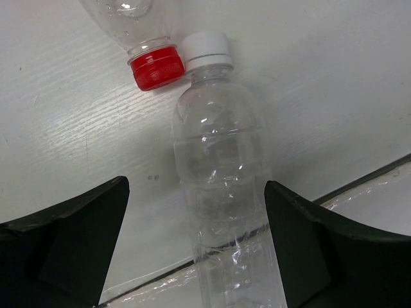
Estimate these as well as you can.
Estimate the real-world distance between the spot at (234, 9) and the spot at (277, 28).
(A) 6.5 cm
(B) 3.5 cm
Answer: B
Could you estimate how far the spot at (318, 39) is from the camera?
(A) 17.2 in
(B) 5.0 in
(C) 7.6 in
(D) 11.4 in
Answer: C
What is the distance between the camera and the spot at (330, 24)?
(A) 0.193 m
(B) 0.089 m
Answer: A
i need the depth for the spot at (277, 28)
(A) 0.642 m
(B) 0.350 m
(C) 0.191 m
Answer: C
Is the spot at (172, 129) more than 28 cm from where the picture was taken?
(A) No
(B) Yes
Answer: A
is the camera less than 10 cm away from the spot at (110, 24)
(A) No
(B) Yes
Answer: A
